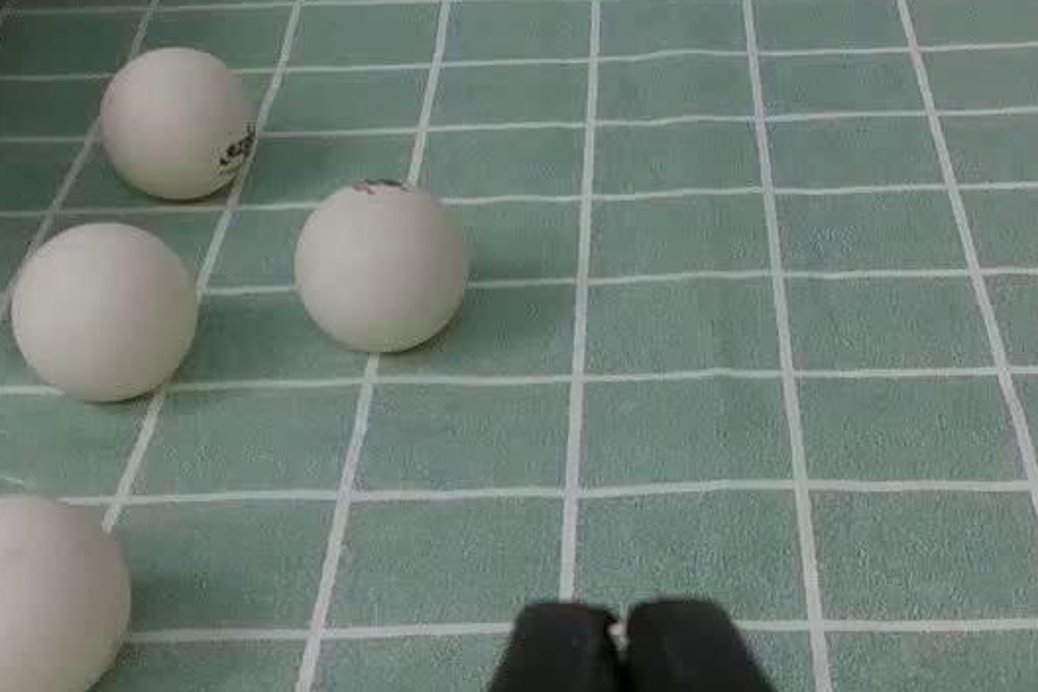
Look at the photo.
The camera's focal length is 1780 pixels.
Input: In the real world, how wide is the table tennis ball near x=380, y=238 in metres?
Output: 0.039 metres
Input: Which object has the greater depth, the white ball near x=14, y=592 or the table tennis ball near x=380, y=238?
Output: the table tennis ball
